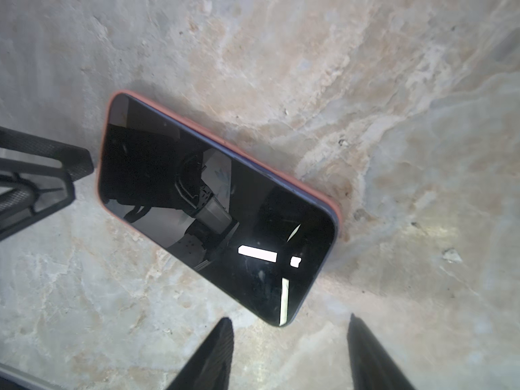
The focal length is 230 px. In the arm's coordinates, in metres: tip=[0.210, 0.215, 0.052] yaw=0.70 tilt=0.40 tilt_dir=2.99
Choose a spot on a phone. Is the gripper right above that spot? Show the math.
Phone: pixel (248, 225)
Going straight down, the gripper lands at: (302, 292)
Gap right in the image ≈ -0.030 m
Gap up in the image ≈ 0.033 m
Image right, in the arm's axes = (cos(yaw), sin(yaw)) = (cos(0.70), sin(0.70)) = (0.765, 0.644)
Image up, in the arm's axes = (-sin(yaw), cos(yaw)) = (-0.644, 0.765)
Move = gap right × image right + gap up × image up = -0.030 × (0.765, 0.644) + 0.033 × (-0.644, 0.765) = (-0.044, 0.006) m
New position = tip + move = (0.210, 0.215) + (-0.044, 0.006) = (0.166, 0.221) m
Length of the move = √((-0.044)² + 0.006²) = 0.044 m
Lined up (within 0.02 m)? 0.044 ≥ 0.02, so no
